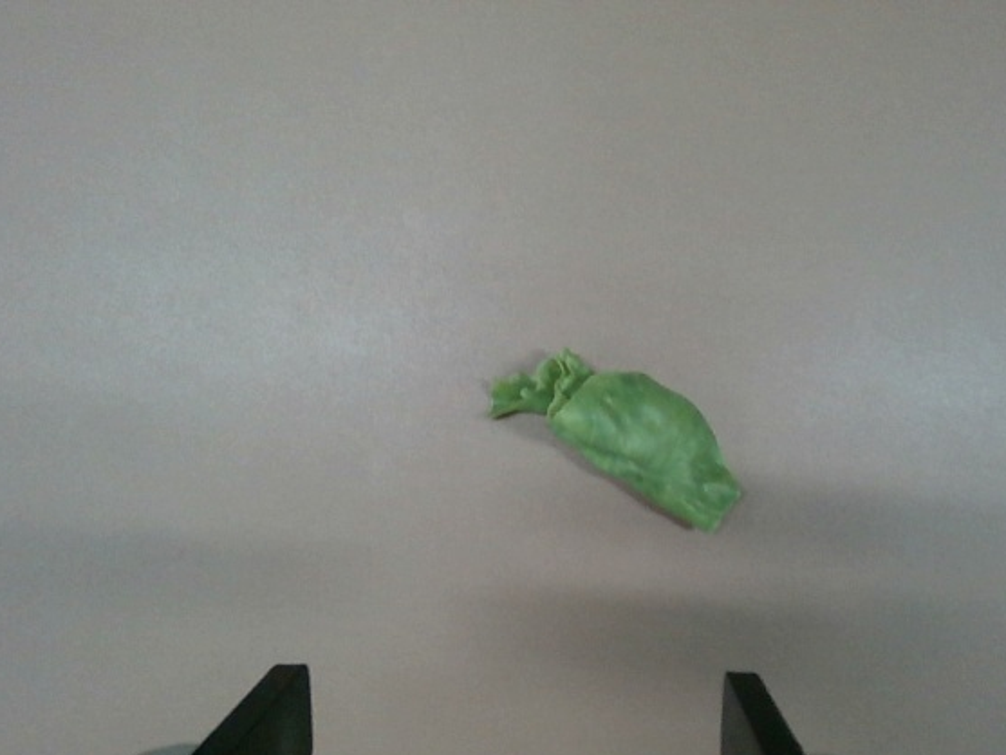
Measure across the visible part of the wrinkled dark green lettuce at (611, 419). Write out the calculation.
Real size ≈ 12.5 cm
Edge pixels: (529, 374), (739, 489)
Size in pixels = √((739 - 529)² + (489 - 374)²) = 239 px
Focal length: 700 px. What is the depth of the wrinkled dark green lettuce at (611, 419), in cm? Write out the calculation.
Depth = focal length · real size / size in pixels = 700 · 12.5 / 239 = 36.6 cm
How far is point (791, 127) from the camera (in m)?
0.36
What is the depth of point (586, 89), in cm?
35.4
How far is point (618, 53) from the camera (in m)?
0.35
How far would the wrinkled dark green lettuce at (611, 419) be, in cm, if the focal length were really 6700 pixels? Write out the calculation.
Depth = focal length · real size / size in pixels = 6700 · 12.5 / 239 = 350.4 cm
